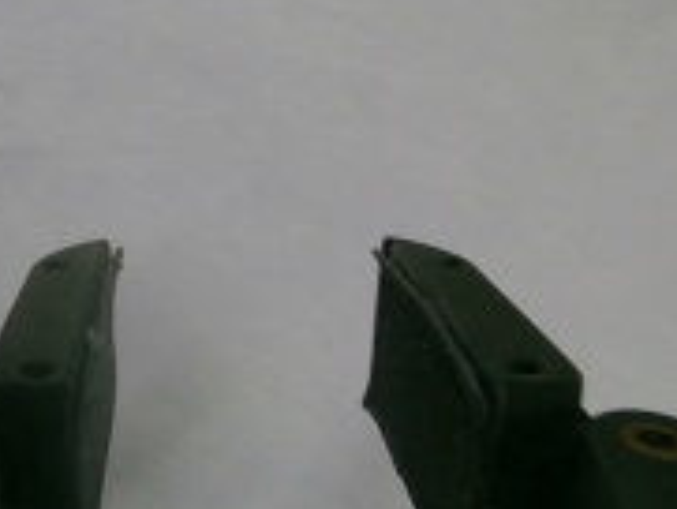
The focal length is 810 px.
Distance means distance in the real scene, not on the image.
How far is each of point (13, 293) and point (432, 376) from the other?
0.096 meters

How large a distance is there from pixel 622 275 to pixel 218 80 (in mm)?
115

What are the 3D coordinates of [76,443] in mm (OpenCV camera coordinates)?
(-25, 18, 73)

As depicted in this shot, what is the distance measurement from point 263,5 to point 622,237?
11.6cm

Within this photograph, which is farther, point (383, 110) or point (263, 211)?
point (383, 110)

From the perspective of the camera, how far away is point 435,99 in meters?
0.238

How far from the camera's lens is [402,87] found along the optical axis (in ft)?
0.772

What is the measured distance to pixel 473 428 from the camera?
79 millimetres

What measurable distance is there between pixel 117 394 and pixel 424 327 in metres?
0.078

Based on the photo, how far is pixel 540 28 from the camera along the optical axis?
28.1cm

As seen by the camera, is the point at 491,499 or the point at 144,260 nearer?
the point at 491,499

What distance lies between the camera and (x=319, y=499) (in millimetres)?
154

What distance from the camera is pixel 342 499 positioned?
154 mm

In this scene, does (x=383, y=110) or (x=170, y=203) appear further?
(x=383, y=110)

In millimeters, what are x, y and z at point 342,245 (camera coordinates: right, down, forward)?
(0, -2, 195)

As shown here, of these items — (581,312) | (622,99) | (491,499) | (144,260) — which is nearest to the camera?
(491,499)

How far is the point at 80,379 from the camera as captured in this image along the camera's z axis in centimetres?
7.6

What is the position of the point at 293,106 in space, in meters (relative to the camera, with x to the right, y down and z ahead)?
(-0.012, -0.039, 0.215)

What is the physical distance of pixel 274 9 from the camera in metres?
0.234

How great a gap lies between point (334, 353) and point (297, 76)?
83mm

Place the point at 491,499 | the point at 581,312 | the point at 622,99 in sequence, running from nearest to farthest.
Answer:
the point at 491,499 < the point at 581,312 < the point at 622,99

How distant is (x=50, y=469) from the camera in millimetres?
72
